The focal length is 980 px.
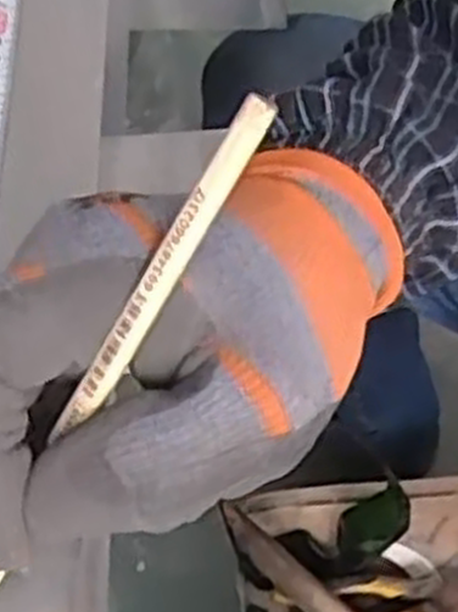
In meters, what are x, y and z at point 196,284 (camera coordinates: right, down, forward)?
(-0.007, -0.005, 0.237)

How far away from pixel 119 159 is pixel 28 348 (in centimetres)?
24.6

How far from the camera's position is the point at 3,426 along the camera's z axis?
0.225 m

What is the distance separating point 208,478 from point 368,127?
127 millimetres

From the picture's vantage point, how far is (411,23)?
332mm

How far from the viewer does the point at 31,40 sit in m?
0.405

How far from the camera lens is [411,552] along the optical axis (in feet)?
2.768

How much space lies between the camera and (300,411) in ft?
0.782

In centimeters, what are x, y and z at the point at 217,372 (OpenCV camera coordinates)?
(-0.2, 1.5, 23.5)

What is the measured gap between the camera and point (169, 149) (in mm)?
461

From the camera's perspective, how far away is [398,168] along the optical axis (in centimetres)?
29.3

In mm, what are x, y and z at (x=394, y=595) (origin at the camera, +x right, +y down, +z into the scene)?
(137, 237, 815)

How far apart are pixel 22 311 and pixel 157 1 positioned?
374mm

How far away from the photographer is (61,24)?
41.3 cm

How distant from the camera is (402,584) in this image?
817mm
